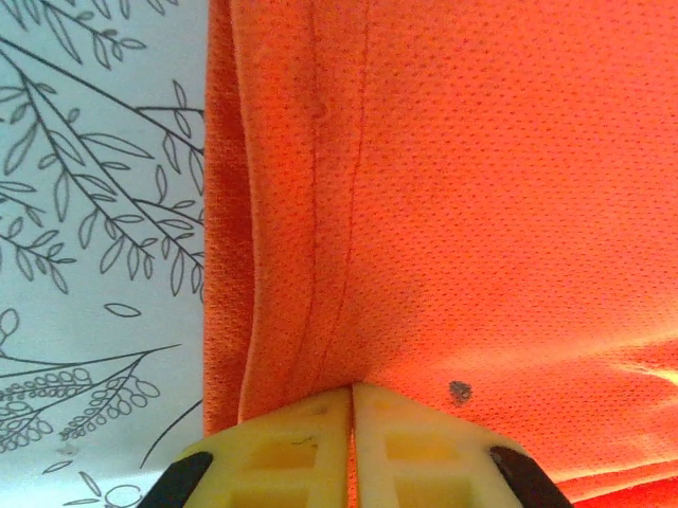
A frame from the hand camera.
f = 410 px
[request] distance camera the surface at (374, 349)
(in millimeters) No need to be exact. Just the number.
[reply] 86
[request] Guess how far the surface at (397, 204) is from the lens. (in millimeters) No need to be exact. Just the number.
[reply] 77
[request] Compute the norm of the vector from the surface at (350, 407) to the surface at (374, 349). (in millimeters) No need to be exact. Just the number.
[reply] 13
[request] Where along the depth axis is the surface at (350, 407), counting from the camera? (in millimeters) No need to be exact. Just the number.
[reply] 79
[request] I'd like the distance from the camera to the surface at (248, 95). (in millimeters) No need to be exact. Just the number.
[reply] 65
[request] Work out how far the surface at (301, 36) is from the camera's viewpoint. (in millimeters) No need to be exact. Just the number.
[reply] 64
